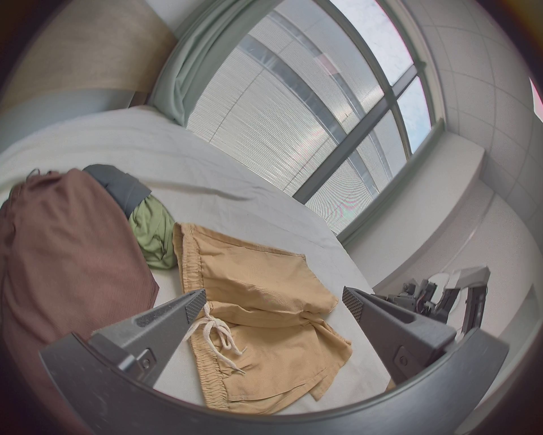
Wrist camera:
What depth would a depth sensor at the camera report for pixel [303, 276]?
471 millimetres
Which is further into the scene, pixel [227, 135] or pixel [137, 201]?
pixel [227, 135]
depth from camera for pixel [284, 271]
420 millimetres
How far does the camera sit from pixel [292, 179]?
1447 millimetres
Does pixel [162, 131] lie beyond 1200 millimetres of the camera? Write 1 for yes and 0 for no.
0
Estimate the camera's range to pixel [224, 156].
919 millimetres
